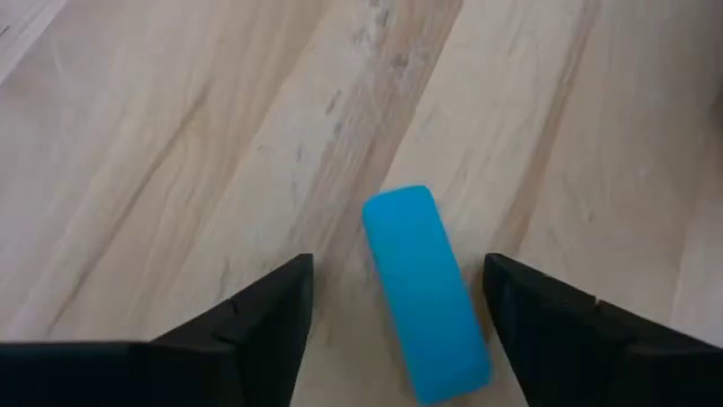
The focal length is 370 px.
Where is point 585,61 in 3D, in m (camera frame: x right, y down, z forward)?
(0.077, -0.049, 0.125)

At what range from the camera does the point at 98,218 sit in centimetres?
11.5

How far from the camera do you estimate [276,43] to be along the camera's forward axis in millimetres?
129

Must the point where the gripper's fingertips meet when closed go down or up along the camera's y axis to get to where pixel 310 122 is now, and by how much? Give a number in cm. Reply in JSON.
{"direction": "up", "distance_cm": 4.6}

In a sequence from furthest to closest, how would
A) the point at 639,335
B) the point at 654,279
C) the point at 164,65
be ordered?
1. the point at 164,65
2. the point at 654,279
3. the point at 639,335

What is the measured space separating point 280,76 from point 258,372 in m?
0.096

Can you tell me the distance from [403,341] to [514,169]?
0.210ft

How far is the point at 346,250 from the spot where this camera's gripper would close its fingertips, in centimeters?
1.6

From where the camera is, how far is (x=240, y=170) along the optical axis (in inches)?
4.64

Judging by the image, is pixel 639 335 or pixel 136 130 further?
pixel 136 130

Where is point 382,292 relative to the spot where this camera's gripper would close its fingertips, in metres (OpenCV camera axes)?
(-0.005, 0.007, -0.001)

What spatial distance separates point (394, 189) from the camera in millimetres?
104

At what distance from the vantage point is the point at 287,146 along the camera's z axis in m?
0.119

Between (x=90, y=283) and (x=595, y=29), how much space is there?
18.7 centimetres

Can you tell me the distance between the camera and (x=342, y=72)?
0.125 metres

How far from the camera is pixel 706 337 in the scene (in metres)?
0.103

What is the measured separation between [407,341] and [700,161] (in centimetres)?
11.0

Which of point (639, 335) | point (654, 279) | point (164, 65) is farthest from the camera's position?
point (164, 65)

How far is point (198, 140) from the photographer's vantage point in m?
0.120

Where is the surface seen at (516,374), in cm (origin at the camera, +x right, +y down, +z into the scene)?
(3.7, 4.1, 8.8)

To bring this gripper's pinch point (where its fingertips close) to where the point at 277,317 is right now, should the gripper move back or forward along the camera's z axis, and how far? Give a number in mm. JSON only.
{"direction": "back", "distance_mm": 35}

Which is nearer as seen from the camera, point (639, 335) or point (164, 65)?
point (639, 335)

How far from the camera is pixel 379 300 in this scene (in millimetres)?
107

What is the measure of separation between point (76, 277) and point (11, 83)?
0.076 meters

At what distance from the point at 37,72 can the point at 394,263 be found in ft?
0.464

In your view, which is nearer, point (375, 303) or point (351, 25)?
point (375, 303)

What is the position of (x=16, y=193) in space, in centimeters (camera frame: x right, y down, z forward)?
(-11.2, -0.4, 11.7)
